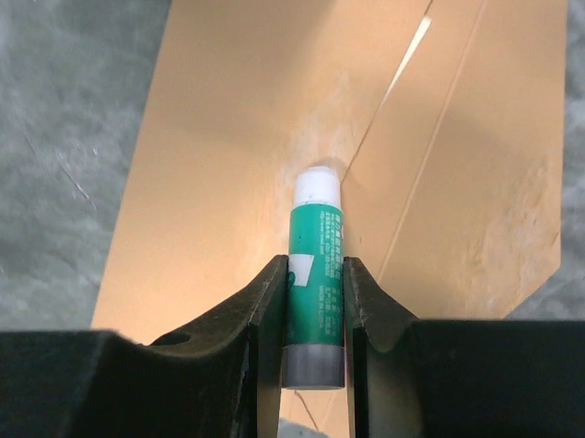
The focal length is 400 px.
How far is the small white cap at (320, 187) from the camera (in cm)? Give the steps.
True size: about 1.7 cm
Edge pixels: (295, 187), (340, 187)
Size in pixels = 340 - 295 = 45 px
Depth = focal length * true size / size in pixels = 400 * 1.7 / 45 = 15.1 cm
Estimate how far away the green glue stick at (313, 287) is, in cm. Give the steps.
True size: about 7.4 cm
Edge pixels: (313, 167), (313, 388)
Size in pixels = 388 - 167 = 221 px
Depth = focal length * true size / size in pixels = 400 * 7.4 / 221 = 13.4 cm
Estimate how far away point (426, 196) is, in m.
0.161
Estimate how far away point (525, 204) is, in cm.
16.4
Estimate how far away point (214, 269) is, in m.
0.169
